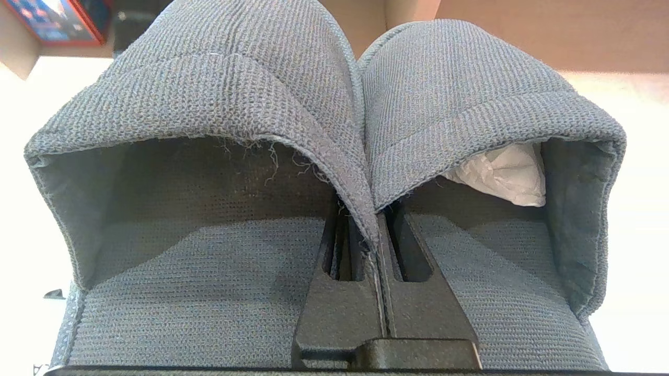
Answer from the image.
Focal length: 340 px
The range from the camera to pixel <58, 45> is 73.8 cm.
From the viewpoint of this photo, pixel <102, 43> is 74.0 cm away.
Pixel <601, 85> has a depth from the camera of 84.5 cm.
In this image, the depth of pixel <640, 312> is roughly 65.2 cm.
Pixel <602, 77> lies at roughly 85.5 cm from the camera.
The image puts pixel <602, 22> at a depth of 92.0 cm.
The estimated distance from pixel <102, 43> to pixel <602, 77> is 121.0 cm.
